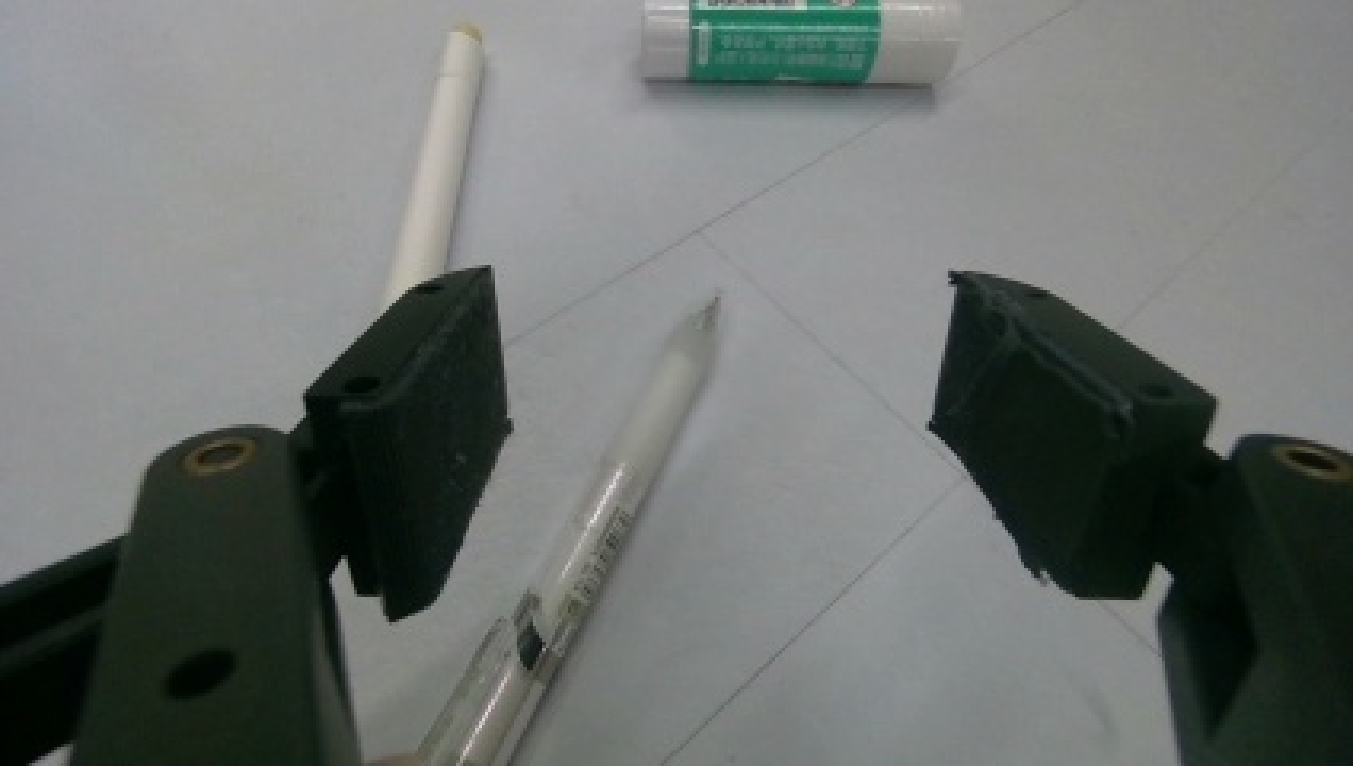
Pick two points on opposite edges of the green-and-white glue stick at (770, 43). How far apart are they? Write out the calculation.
True size ≈ 9.5 cm
Edge pixels: (642, 43), (958, 43)
Size in pixels = 958 - 642 = 316 px
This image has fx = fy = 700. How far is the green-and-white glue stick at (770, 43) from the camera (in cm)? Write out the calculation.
Distance from the camera = focal length · true size / size in pixels = 700 · 9.5 / 316 = 21.0 cm
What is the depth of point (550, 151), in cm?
20.3
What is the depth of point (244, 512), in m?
0.066
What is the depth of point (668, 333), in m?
0.172
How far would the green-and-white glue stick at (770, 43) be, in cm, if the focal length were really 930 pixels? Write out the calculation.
Distance from the camera = focal length · true size / size in pixels = 930 · 9.5 / 316 = 28.0 cm
